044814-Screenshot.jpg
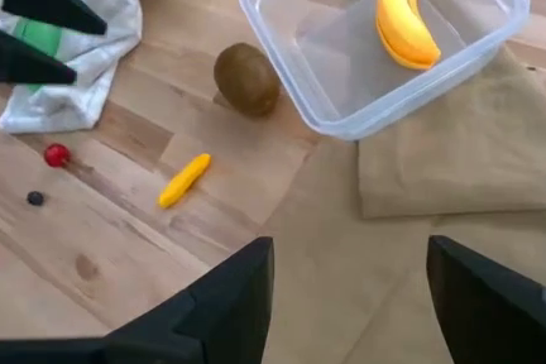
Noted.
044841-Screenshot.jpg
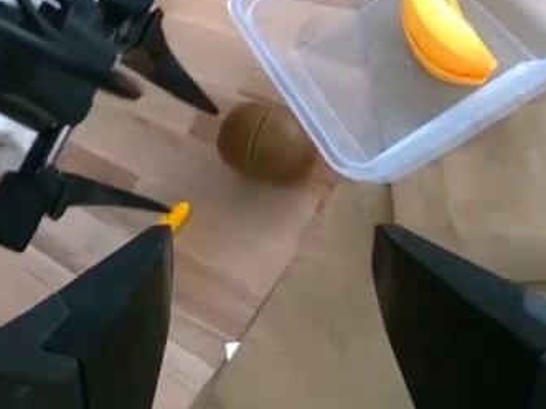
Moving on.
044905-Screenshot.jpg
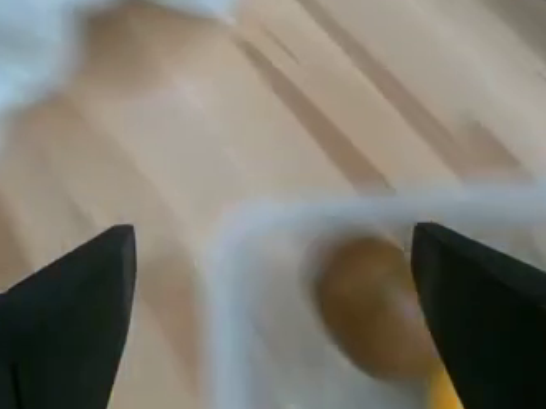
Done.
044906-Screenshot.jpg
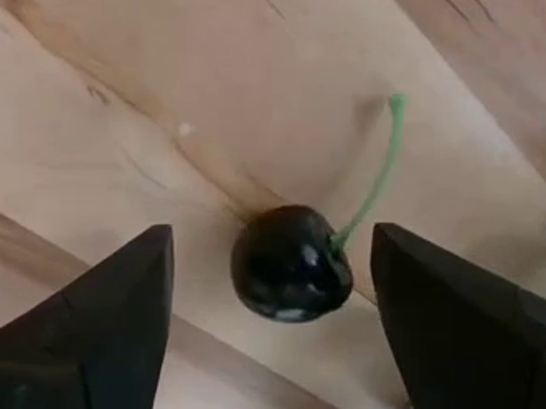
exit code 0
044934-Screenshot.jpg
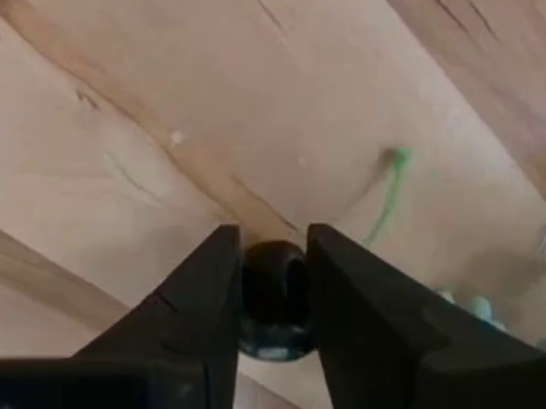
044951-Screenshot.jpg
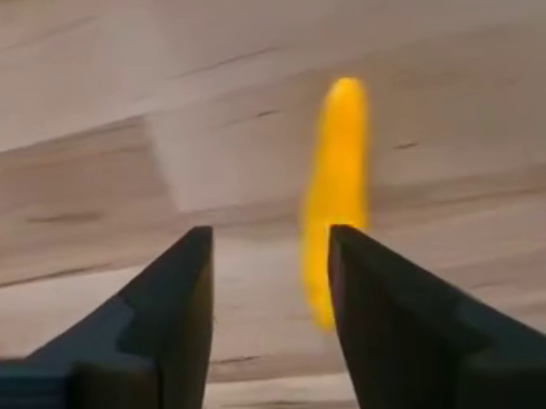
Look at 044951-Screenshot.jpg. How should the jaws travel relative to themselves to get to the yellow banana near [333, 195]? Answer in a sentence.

The gripper-frame move from the fingertips to the yellow banana near [333, 195] is 1.5cm right, 0.0cm up and 2.4cm forward.

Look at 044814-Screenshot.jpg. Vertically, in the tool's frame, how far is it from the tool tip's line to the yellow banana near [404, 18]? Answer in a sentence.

For the arm to point straight at the yellow banana near [404, 18], its up/down shift in the gripper's own frame is 6.4cm up.

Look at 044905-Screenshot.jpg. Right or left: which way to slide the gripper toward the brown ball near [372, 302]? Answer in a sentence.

Compared with the jaws, the brown ball near [372, 302] is off to the right.

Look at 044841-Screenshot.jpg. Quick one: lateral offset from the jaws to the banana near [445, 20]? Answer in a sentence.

The left-right offset of the banana near [445, 20] with respect to the end effector is 12.2cm right.

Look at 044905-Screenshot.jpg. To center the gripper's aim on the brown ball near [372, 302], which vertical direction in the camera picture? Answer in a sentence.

From the wrist cam's viewpoint, getting the tool on the brown ball near [372, 302] means going down.

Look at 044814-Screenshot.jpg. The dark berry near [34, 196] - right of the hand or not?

no

